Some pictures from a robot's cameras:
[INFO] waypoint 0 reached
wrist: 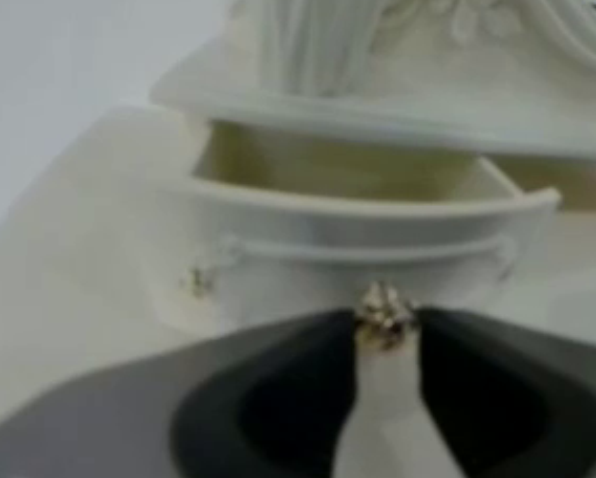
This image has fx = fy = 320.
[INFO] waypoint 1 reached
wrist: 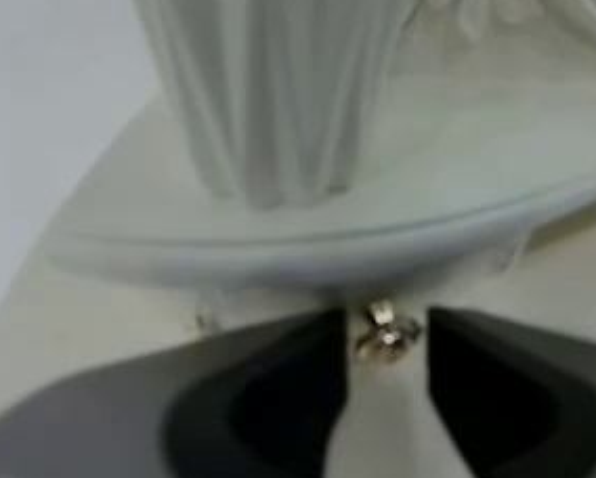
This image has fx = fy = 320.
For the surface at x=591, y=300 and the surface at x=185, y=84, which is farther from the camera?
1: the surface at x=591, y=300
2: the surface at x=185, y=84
1

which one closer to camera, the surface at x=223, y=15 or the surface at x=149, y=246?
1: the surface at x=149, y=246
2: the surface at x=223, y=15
2

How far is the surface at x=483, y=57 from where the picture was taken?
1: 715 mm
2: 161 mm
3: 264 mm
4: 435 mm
2

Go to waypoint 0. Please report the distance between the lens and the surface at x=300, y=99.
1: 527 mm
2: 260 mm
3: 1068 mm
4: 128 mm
4

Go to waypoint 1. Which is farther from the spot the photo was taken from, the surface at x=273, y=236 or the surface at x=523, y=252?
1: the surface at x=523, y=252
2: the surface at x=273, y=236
1

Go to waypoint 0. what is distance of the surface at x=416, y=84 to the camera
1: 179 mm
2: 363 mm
1

